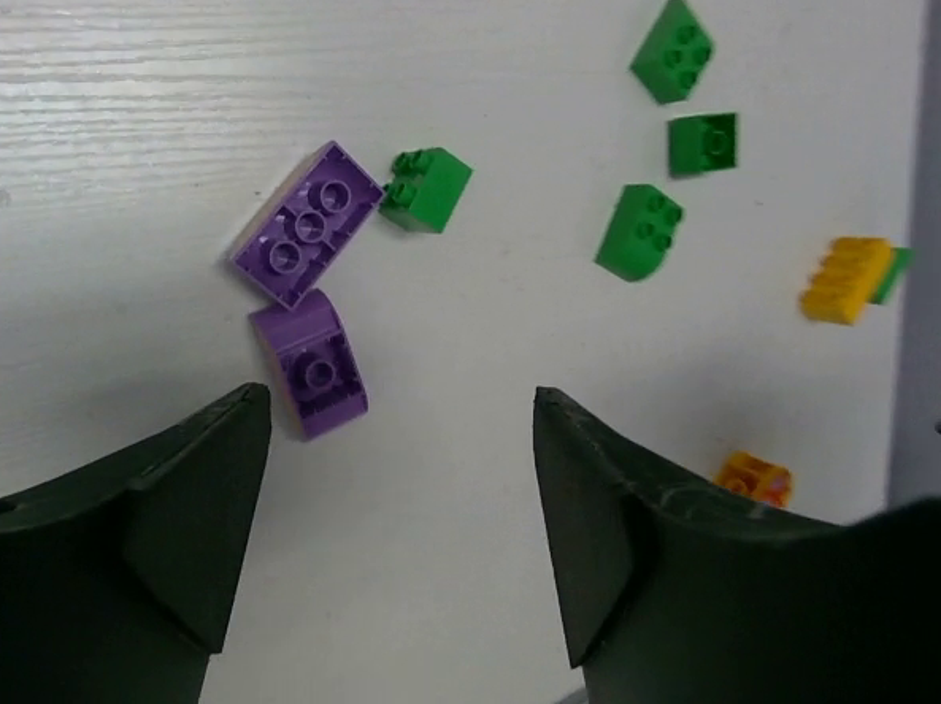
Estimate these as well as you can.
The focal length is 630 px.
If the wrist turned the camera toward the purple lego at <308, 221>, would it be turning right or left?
left

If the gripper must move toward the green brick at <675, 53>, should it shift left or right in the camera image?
right

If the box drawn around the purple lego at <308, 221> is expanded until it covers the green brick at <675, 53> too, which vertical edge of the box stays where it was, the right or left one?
left

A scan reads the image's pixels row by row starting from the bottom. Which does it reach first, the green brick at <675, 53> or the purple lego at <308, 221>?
the purple lego

